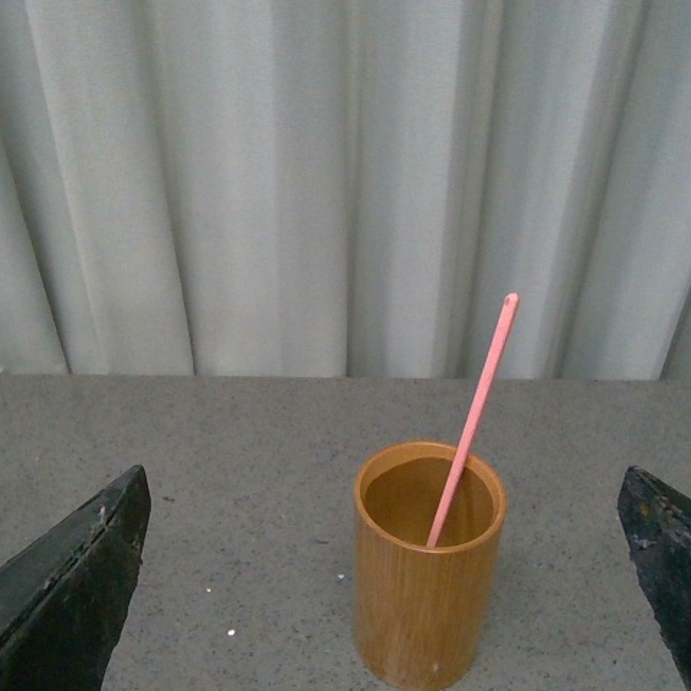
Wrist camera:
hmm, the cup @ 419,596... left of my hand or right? right
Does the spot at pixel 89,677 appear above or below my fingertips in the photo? below
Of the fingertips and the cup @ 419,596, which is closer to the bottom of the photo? the cup @ 419,596
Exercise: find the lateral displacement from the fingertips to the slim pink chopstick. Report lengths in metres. right: 0.080
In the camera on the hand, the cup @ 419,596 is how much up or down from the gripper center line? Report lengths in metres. down: 0.184
